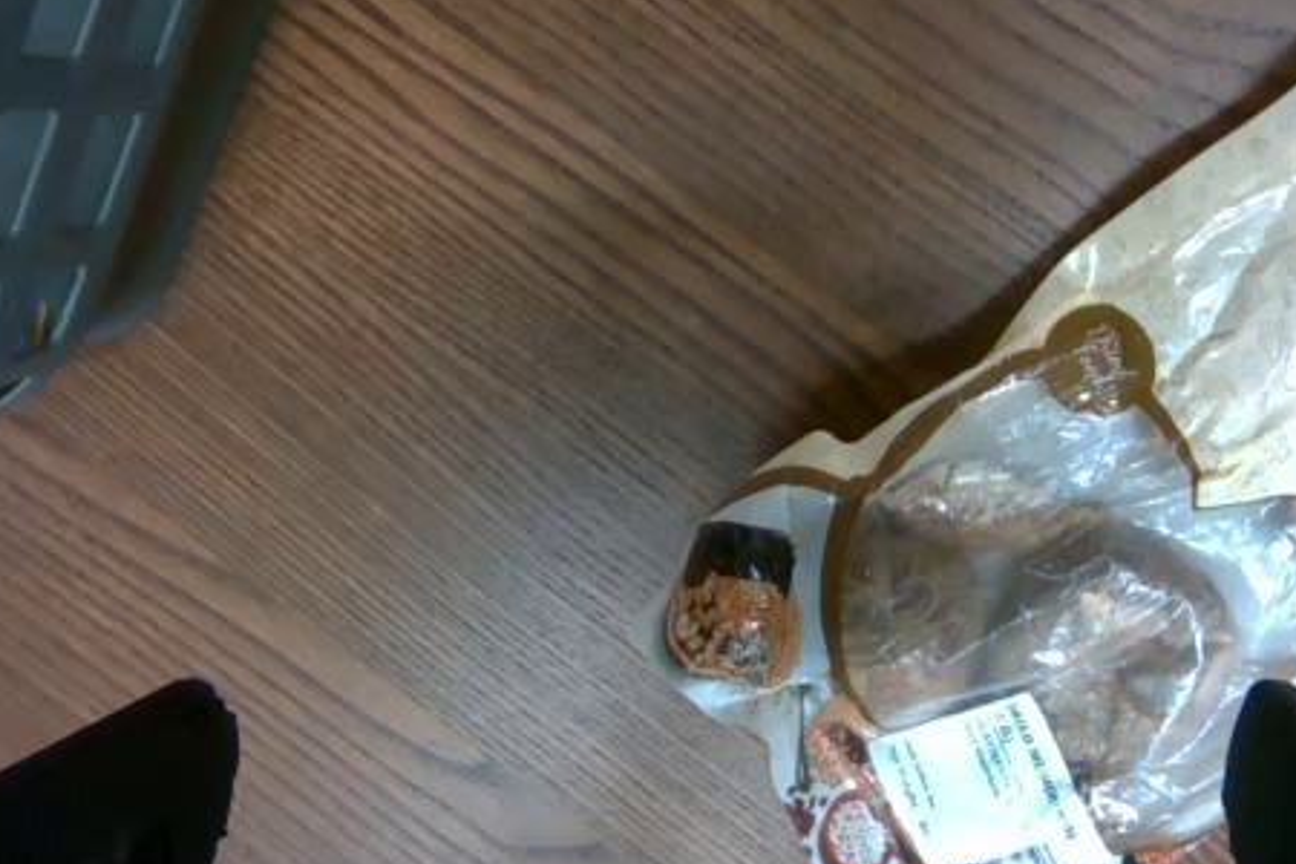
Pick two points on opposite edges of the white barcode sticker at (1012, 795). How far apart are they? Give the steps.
Physical span ≈ 3.8 cm
Edges: (917, 844), (1066, 769)
Span in pixels = √((1066 - 917)² + (844 - 769)²) = 167 px
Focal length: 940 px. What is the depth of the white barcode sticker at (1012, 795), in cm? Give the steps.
Distance = focal length · physical span / span in pixels = 940 · 3.8 / 167 = 21.4 cm
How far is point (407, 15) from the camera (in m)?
0.227
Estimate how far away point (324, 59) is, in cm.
23.3
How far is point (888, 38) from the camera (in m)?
0.206
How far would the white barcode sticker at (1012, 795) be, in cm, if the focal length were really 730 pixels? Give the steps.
Distance = focal length · physical span / span in pixels = 730 · 3.8 / 167 = 16.6 cm
